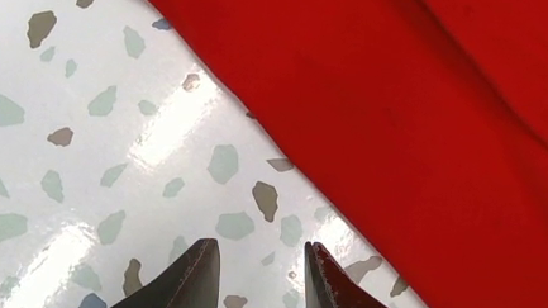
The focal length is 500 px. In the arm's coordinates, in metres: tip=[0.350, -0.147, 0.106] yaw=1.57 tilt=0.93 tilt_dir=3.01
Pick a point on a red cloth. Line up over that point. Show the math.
Red cloth: at (408, 32)
Spot straight below the gripper: (233, 233)
Gap right in the picture ≈ 0.093 m
Gap up in the picture ≈ 0.108 m
Picture right, in the arm's axes = (cos(yaw), sin(yaw)) = (cos(1.57), sin(1.57)) = (0.001, 1.000)
Picture up, in the arm's axes = (-sin(yaw), cos(yaw)) = (-1.000, 0.001)
Move = gap right * picture right + gap up * picture up = 0.093 * (0.001, 1.000) + 0.108 * (-1.000, 0.001) = (-0.108, 0.093) m
Target = tip + move = (0.350, -0.147) + (-0.108, 0.093) = (0.242, -0.054) m
Length of the move = sqrt((-0.108)^2 + 0.093^2) = 0.143 m
Lined up already (within 0.02 m)? 0.143 >= 0.02, so no
